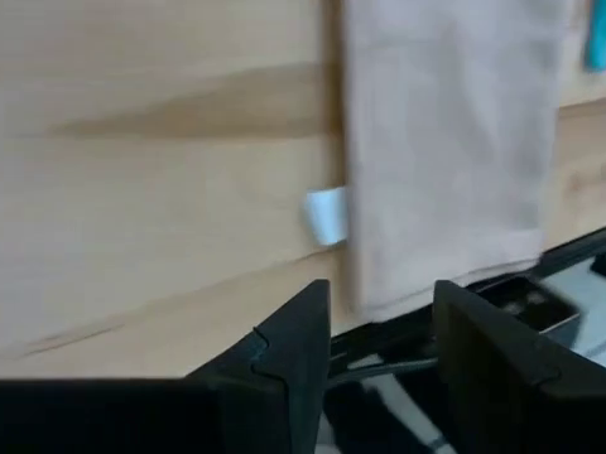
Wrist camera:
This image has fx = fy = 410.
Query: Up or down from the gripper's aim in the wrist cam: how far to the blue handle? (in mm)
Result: up 77 mm
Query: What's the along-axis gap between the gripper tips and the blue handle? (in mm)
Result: about 150 mm
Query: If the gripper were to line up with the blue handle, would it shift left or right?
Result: right
